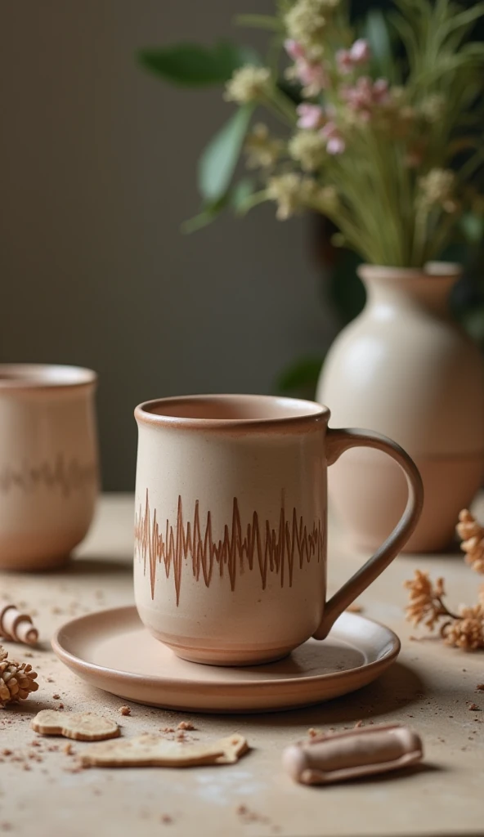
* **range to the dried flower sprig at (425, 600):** 793 mm
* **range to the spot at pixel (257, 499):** 695 mm
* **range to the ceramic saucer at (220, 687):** 672 mm
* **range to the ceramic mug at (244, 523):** 693 mm
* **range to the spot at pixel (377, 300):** 1009 mm
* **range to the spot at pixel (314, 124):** 984 mm
